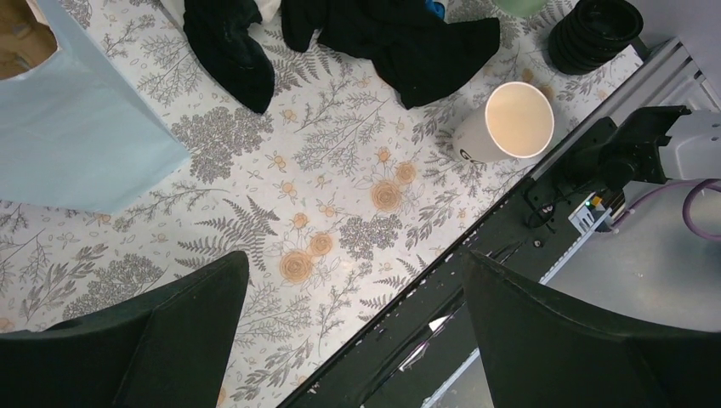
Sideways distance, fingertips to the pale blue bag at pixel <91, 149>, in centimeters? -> left by 20.2
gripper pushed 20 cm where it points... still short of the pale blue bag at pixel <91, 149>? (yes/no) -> No.
